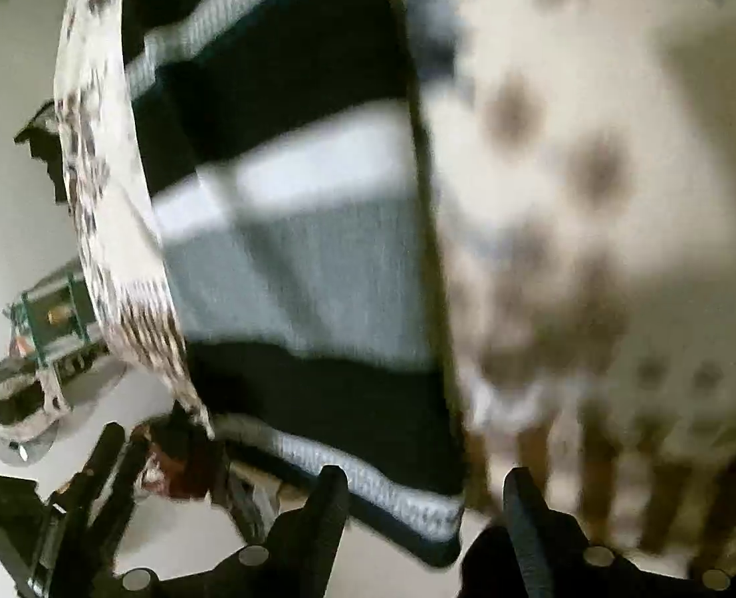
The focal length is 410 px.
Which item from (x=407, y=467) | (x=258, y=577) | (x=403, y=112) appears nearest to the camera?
(x=258, y=577)

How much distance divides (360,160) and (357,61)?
34 mm

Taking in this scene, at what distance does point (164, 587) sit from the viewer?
6.0 centimetres

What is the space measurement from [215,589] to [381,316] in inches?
4.04

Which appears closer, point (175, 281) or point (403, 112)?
point (403, 112)

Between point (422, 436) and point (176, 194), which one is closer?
point (422, 436)

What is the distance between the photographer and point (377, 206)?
0.130 m

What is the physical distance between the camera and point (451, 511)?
0.152m

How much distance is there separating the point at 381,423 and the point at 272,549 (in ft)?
0.304

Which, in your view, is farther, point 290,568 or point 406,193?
point 406,193

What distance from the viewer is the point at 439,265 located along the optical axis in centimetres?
12.6

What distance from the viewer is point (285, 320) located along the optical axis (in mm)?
180

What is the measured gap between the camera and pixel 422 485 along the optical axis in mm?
157

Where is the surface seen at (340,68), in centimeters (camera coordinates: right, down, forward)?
(-1.1, -7.8, 12.2)

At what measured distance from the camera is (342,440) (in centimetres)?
18.2

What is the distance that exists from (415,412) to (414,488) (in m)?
0.041

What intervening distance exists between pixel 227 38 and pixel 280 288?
0.123m

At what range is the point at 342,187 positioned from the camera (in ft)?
0.449

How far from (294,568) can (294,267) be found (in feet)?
0.390

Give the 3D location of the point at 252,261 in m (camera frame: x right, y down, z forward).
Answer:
(-0.053, -0.018, 0.183)

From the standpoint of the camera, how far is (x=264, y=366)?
0.676 feet

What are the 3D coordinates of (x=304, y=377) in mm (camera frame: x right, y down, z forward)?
(-29, 35, 185)

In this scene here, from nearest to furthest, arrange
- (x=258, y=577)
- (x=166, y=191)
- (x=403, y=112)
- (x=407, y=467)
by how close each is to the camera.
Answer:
(x=258, y=577) < (x=403, y=112) < (x=407, y=467) < (x=166, y=191)
